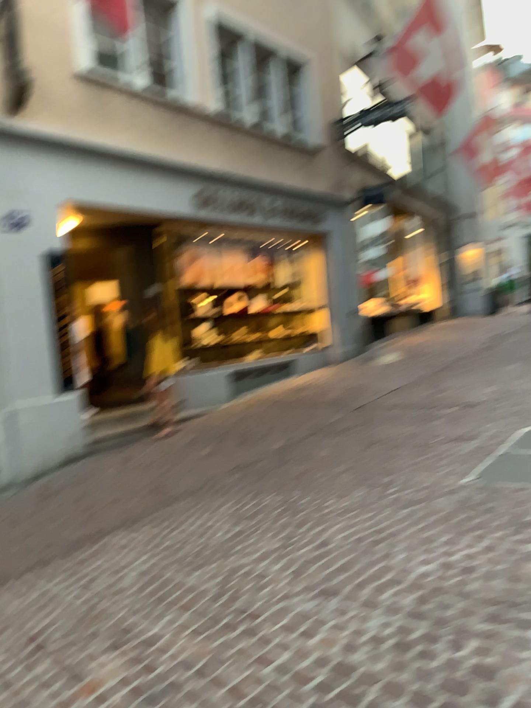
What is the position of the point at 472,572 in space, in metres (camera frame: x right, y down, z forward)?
(0.96, 1.04, 2.70)

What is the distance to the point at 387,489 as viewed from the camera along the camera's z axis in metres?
4.05

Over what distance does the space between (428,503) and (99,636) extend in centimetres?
202

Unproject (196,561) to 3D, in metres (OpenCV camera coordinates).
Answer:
(-0.41, 1.30, 3.57)

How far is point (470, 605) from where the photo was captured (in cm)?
245

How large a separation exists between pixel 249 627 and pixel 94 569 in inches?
60.4

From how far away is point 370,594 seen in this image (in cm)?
270

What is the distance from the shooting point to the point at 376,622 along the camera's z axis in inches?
97.3

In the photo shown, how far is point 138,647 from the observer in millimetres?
2703

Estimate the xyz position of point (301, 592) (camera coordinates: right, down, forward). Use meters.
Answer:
(0.18, 1.20, 2.88)

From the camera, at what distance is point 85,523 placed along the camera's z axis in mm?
4816

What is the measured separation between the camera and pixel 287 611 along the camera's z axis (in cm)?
272

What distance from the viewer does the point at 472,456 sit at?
14.4ft

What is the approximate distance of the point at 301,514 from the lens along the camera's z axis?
396 centimetres
